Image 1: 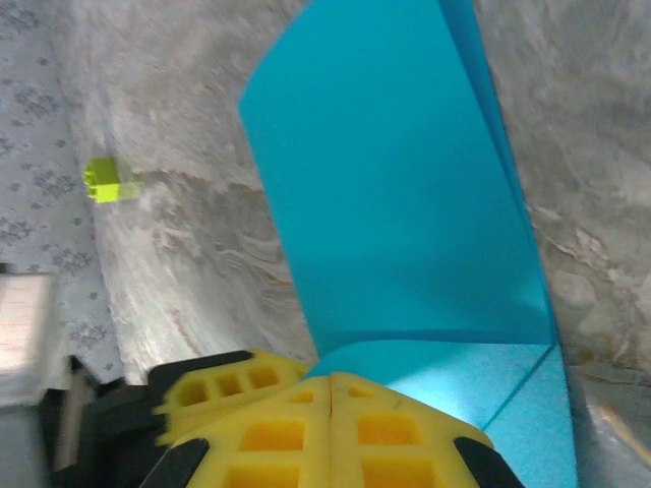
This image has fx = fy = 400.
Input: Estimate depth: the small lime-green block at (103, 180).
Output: Seen from the camera, the small lime-green block at (103, 180) lies at a depth of 14.8 in.
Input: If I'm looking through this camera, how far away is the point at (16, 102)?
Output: As far as I can tell, the point at (16, 102) is 21.5 in from the camera.
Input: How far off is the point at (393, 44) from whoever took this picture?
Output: The point at (393, 44) appears at a camera distance of 4.0 in.
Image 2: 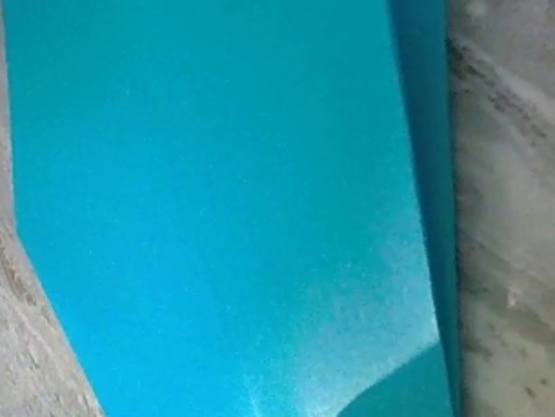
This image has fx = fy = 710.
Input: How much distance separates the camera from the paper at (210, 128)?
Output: The camera sees the paper at (210, 128) at a depth of 3.7 in.
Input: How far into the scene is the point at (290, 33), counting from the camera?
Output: The camera sees the point at (290, 33) at a depth of 3.1 in.
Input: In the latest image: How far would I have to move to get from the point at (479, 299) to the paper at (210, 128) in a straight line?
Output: The straight-line distance between the point at (479, 299) and the paper at (210, 128) is 1.7 in.
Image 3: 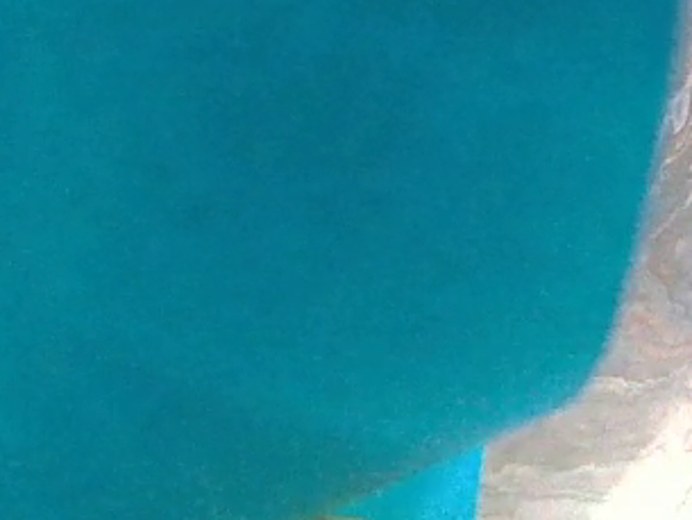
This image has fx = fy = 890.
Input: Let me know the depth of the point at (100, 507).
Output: The depth at the point at (100, 507) is 2.7 in.
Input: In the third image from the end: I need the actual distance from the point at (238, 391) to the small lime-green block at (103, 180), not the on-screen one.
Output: The estimated distance from the small lime-green block at (103, 180) to the point at (238, 391) is 12.4 in.
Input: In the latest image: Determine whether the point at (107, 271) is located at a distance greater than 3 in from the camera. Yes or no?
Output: no
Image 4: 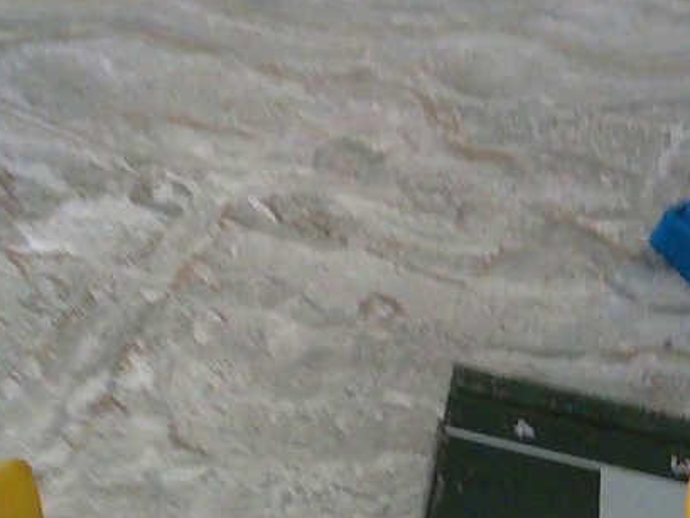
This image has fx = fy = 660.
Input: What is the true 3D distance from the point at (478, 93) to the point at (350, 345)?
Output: In the real scene, the point at (478, 93) and the point at (350, 345) are separated by 5.9 in, point to point.
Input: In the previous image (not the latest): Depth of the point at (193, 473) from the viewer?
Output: The distance from the camera to the point at (193, 473) is 2.9 in.
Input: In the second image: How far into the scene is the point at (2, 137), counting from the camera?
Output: The point at (2, 137) sits 5.8 in from the camera.
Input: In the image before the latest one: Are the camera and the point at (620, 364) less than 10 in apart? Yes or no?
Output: yes
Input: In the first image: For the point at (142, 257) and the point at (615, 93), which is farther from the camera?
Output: Depth comparison of the point at (142, 257) and the point at (615, 93): the farther is the point at (142, 257).
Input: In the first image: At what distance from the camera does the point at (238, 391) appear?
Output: The point at (238, 391) is at a depth of 5.7 in.
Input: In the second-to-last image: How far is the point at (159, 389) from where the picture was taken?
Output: In camera coordinates, the point at (159, 389) has a depth of 2.7 in.
